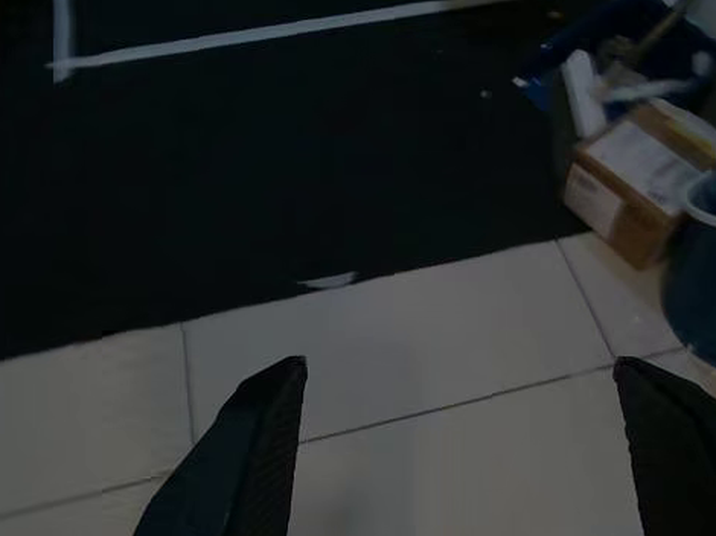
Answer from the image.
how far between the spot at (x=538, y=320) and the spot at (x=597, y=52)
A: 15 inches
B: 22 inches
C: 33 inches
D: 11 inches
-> B
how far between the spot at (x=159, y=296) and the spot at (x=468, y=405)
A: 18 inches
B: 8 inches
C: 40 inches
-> A
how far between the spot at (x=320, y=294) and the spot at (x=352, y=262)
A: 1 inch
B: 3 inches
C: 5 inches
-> B
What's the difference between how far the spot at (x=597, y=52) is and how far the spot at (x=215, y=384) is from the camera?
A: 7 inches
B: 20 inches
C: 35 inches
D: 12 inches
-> D
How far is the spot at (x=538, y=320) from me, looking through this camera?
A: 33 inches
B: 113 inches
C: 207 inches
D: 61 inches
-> A
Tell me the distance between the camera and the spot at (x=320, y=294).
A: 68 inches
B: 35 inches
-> B
